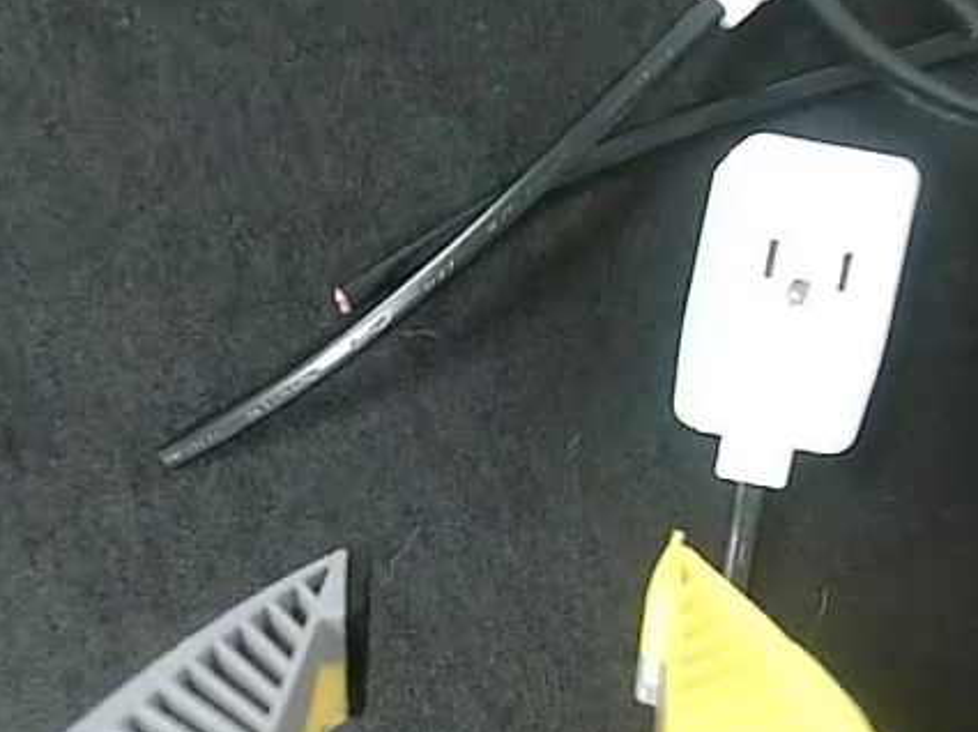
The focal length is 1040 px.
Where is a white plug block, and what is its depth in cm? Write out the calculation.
Position in the image: (806, 233)
Edge pixels: (752, 482), (825, 142)
Span in the image = √((825 − 752)² + (482 − 142)²) = 348 px
Physical span ≈ 5.7 cm
Depth = focal length × physical span ÷ span in the image = 1040 × 5.7 ÷ 348 = 17.0 cm
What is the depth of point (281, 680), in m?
0.105
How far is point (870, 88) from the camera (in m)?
0.187
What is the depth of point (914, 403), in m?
0.188
